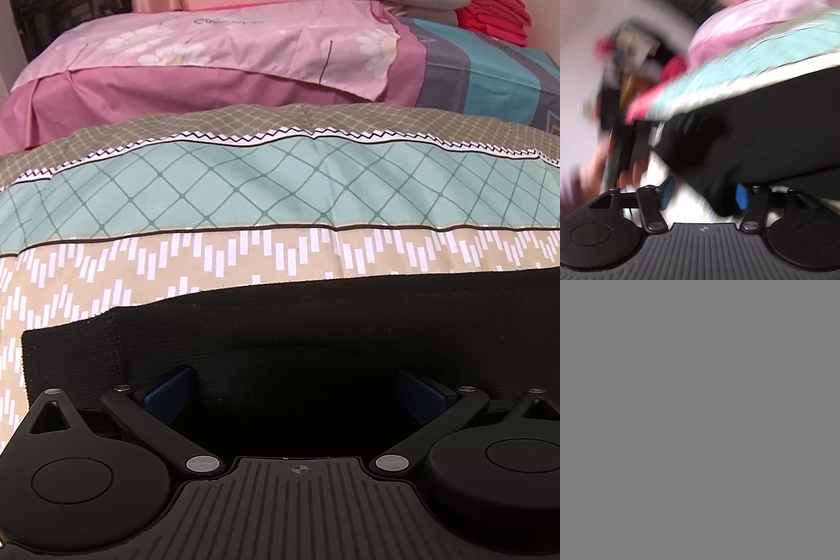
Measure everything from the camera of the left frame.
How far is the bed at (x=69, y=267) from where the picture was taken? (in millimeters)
About 176 mm from the camera.
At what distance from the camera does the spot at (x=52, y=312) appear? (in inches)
6.4 in.
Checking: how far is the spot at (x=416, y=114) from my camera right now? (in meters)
Somewhere near 0.258 m.
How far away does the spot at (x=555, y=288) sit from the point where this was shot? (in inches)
6.3 in from the camera.
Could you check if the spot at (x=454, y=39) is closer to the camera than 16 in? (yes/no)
no
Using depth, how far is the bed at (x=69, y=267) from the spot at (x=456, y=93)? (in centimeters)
Roughly 81.1 cm.
